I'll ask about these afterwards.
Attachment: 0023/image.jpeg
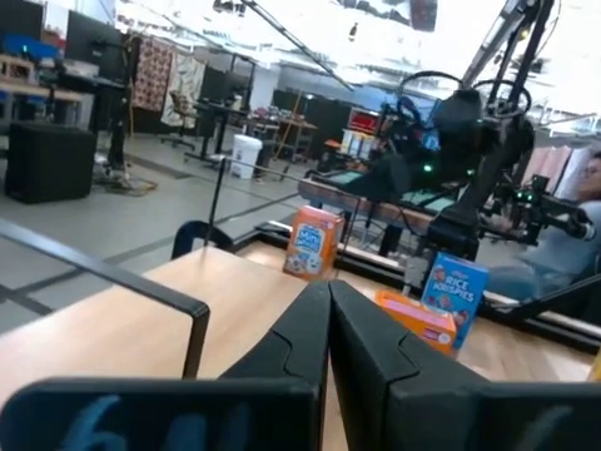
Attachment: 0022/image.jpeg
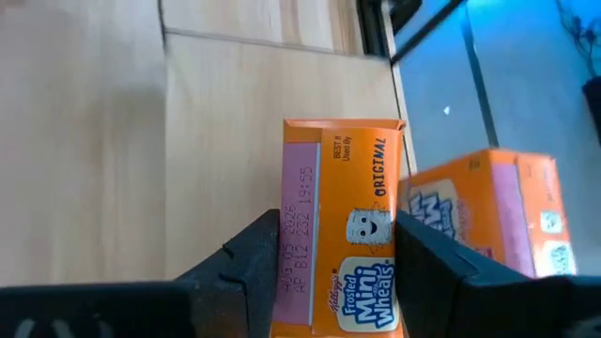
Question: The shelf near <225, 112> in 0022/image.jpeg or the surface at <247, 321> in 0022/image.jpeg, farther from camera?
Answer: The shelf near <225, 112> in 0022/image.jpeg.

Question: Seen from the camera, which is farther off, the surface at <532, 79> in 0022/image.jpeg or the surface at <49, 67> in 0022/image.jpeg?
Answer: The surface at <532, 79> in 0022/image.jpeg.

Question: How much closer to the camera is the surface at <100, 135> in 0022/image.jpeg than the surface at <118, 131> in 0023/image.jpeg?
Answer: 13.3 ft.

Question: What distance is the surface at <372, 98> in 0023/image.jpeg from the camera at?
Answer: ~14.5 ft.

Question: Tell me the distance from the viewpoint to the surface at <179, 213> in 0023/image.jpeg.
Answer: ~12.1 ft.

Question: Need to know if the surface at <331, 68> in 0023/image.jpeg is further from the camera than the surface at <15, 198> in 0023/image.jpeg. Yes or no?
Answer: Yes.

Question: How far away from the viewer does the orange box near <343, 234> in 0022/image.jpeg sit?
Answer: ~0.3 ft.

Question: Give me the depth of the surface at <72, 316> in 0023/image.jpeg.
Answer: ~1.2 ft.

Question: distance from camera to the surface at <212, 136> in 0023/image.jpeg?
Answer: ~16.1 ft.

